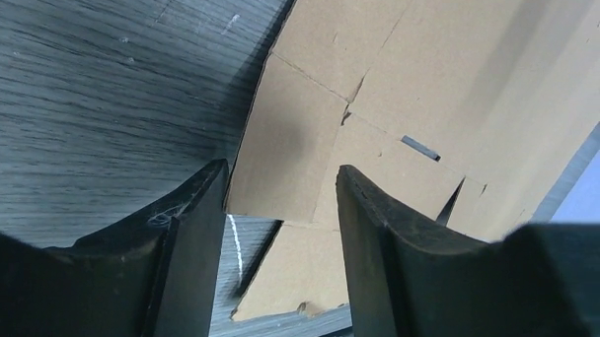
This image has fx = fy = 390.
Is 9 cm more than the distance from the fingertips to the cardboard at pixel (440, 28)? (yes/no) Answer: no
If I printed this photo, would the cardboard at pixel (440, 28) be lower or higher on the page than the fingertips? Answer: higher
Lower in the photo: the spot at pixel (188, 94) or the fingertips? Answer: the fingertips
